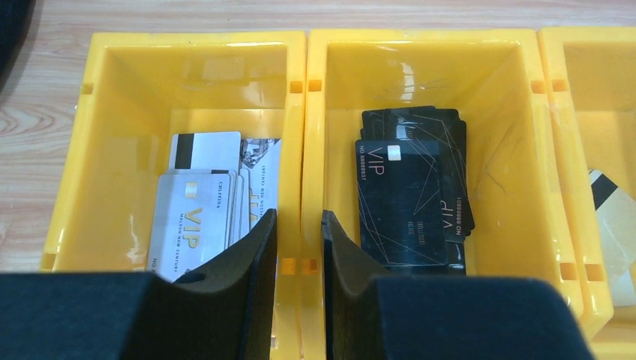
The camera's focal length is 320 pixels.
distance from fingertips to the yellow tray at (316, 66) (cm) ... 7.9
